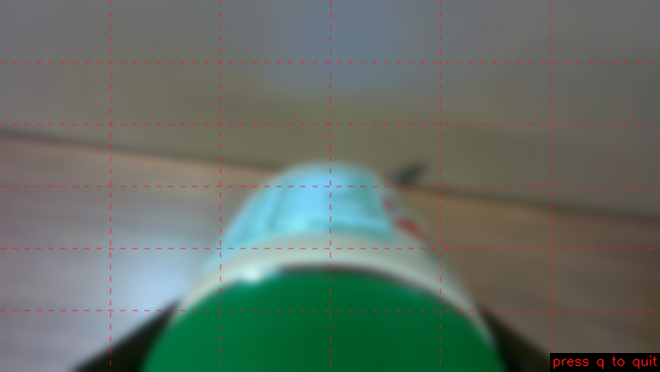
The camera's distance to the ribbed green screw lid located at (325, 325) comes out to 5 cm.
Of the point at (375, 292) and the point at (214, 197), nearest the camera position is the point at (375, 292).
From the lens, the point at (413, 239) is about 8 cm away.
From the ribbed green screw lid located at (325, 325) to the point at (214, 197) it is 36 cm.
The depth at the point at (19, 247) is 38 cm.
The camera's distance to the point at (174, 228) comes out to 37 cm.
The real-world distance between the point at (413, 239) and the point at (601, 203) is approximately 35 cm.
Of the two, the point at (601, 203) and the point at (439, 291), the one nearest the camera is the point at (439, 291).
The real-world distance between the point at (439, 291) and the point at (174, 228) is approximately 36 cm.
